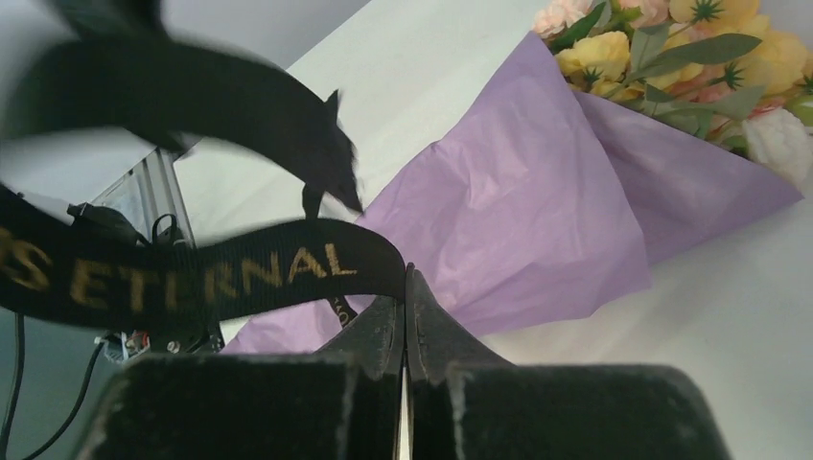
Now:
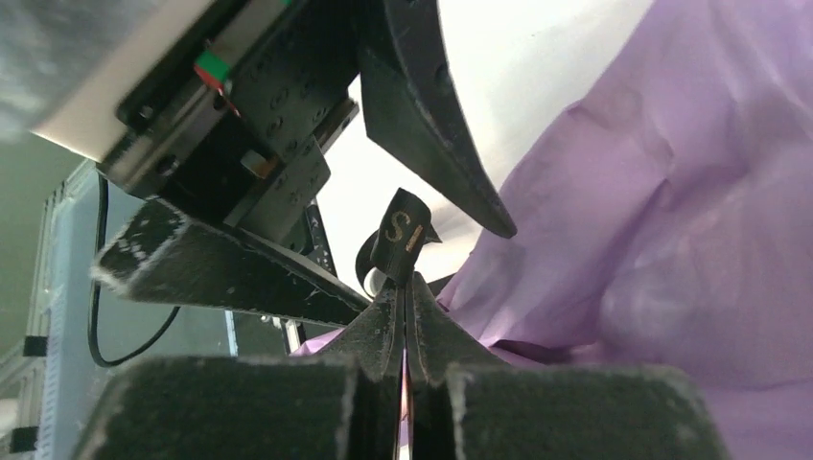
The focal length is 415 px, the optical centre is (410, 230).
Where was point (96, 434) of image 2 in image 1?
on the gripper
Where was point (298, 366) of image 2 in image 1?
on the gripper
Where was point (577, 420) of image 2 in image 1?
on the gripper
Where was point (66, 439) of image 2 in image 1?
out of view
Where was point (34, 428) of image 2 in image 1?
out of view
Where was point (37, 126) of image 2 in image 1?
moved
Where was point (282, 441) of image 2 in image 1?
on the gripper
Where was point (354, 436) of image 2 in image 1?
on the gripper
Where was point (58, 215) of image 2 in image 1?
out of view
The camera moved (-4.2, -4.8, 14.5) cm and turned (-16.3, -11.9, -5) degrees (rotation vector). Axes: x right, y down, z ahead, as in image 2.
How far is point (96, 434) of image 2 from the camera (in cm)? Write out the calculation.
In image 1: it moves with the camera, so can't triangulate
Depth ≈ 3.0 cm
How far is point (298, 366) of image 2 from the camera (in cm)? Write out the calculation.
In image 1: it moves with the camera, so can't triangulate
Depth ≈ 3.3 cm
